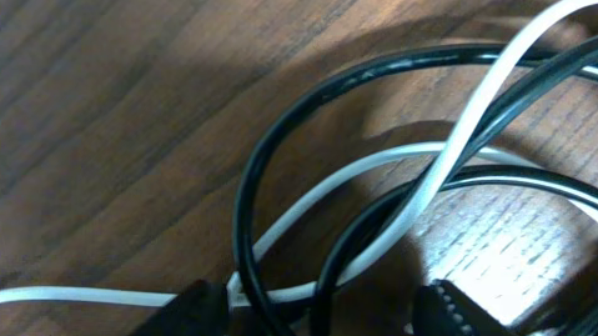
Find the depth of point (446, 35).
about 4 in
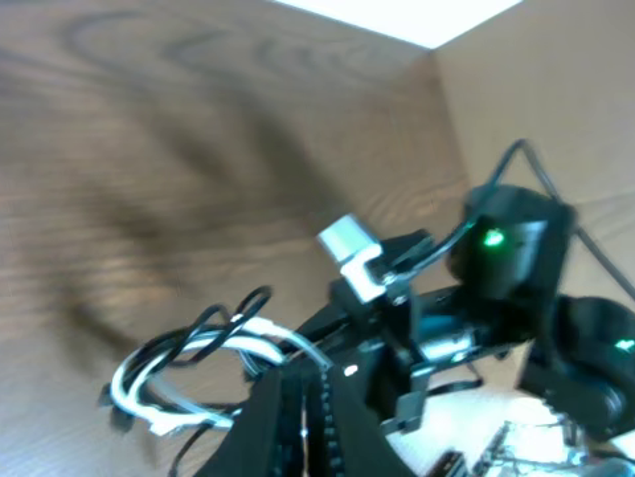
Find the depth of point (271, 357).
about 11 in
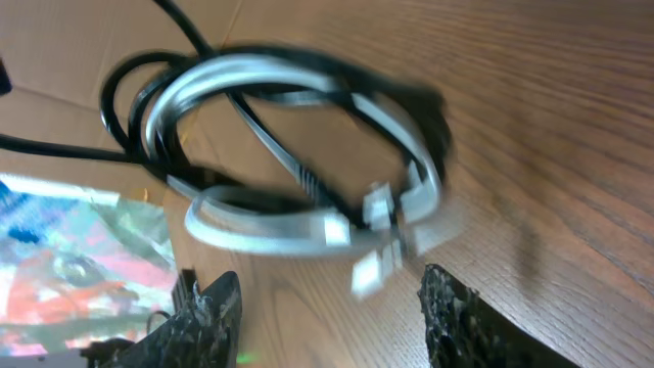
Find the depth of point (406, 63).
about 13 in
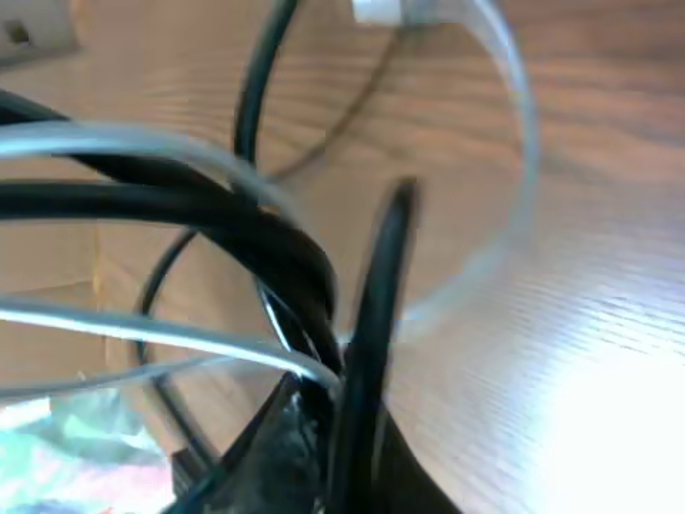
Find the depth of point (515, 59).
about 8 in
